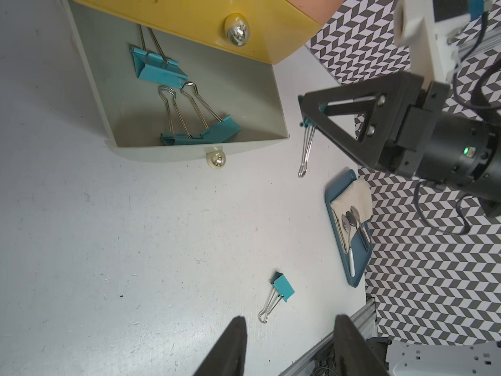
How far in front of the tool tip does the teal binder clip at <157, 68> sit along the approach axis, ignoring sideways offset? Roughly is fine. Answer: About 9 inches
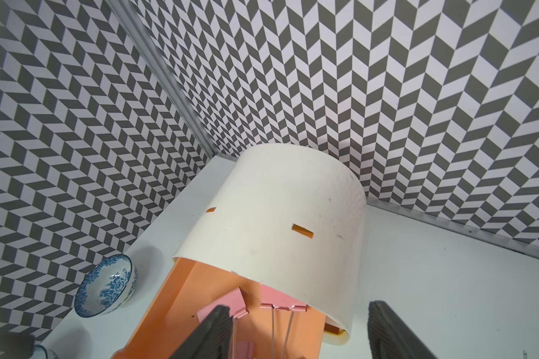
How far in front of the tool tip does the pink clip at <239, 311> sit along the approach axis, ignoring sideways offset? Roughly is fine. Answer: About 3 inches
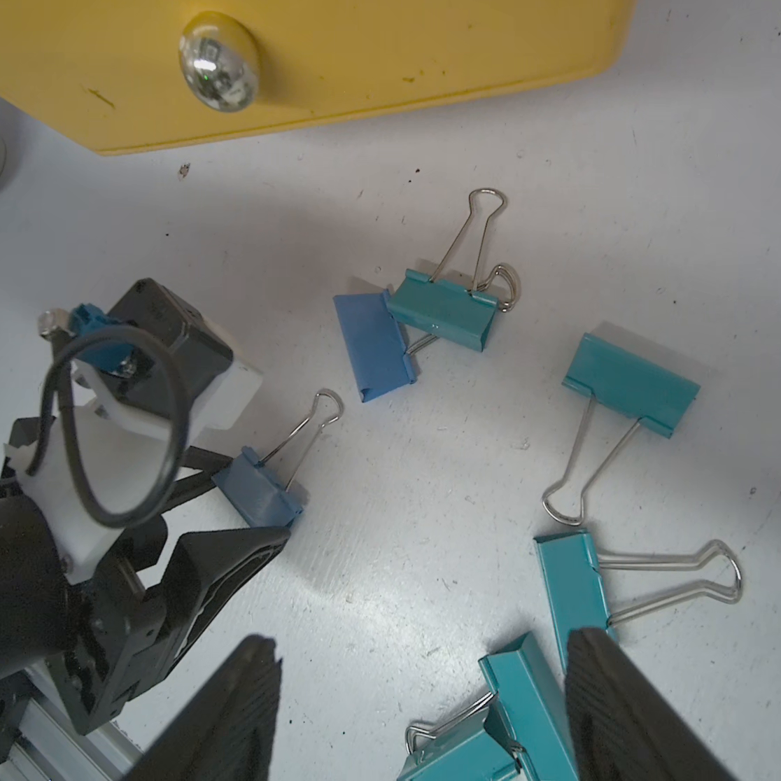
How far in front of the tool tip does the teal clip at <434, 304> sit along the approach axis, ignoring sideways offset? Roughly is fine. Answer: About 6 inches
